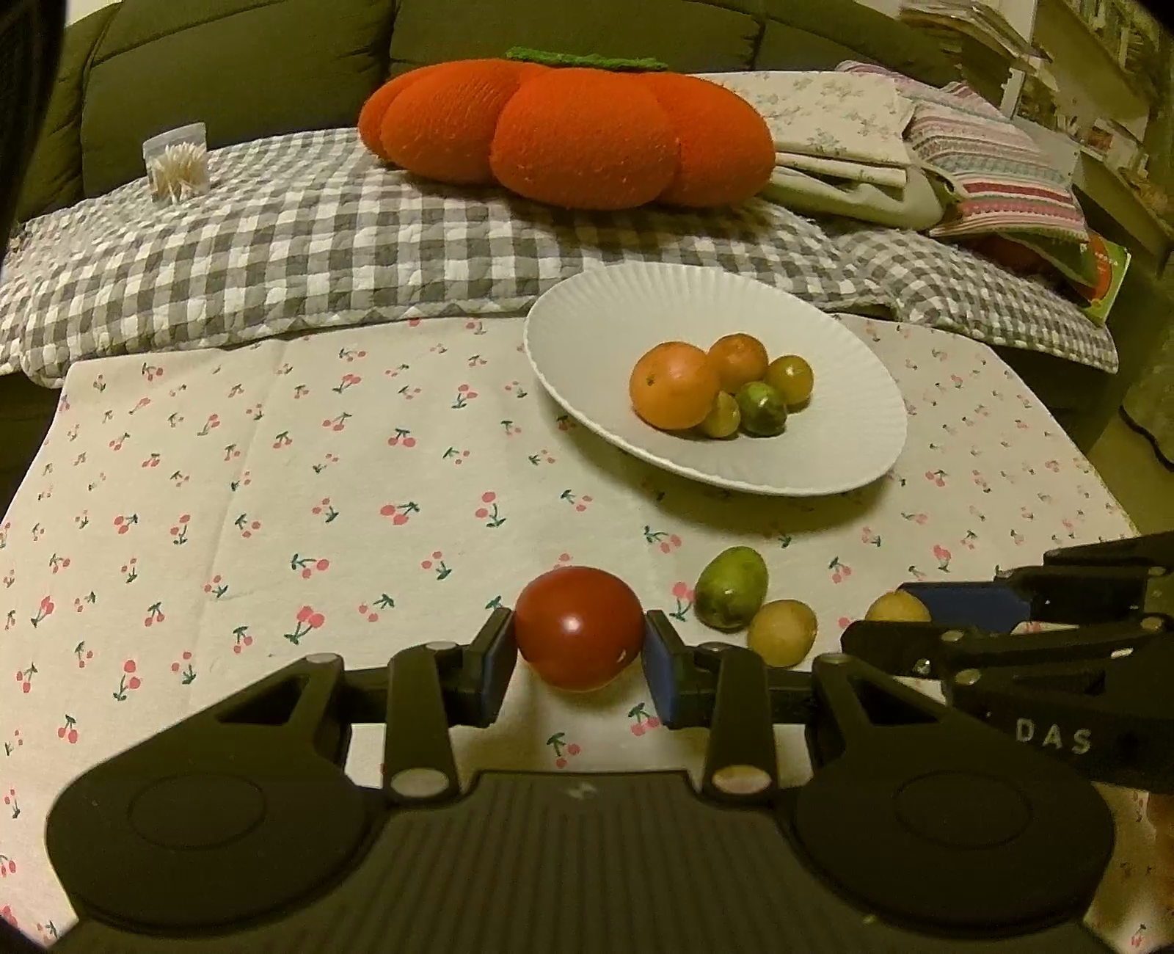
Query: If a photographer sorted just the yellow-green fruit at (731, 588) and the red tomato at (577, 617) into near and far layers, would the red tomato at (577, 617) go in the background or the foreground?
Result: The foreground.
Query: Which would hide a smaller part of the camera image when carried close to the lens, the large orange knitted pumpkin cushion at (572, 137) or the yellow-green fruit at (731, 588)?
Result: The yellow-green fruit.
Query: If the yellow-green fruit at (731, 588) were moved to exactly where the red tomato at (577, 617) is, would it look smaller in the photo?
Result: No.
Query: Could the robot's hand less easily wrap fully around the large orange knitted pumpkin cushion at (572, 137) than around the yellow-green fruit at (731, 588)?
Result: Yes.
